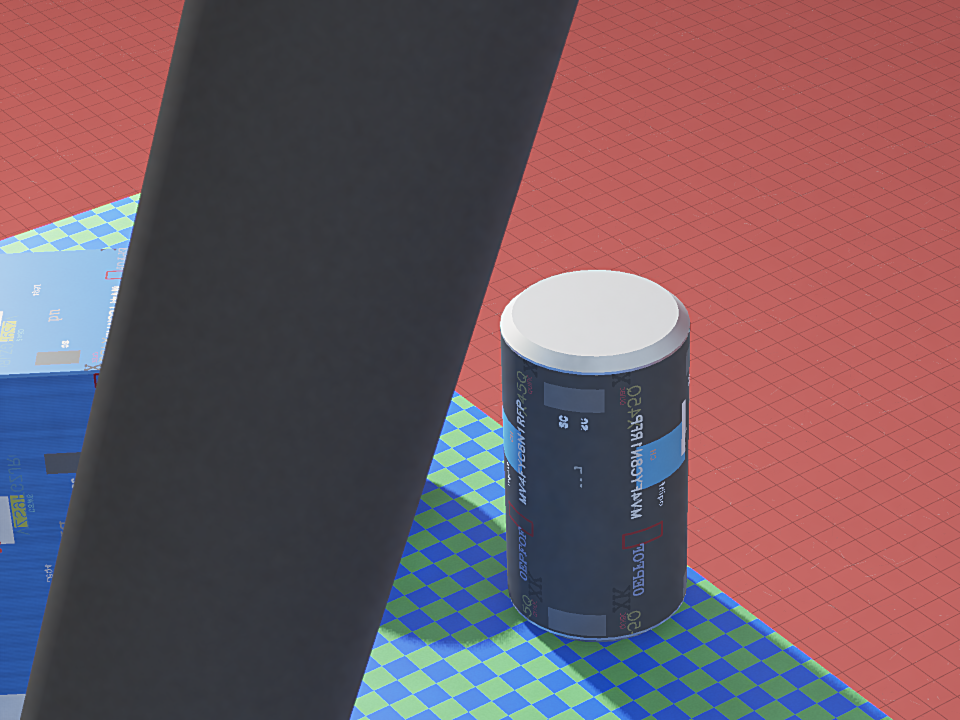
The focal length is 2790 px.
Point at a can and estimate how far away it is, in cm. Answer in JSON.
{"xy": [596, 453], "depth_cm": 96.0}
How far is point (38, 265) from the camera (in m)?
0.843
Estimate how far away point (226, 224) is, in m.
0.475
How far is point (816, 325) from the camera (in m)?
2.579
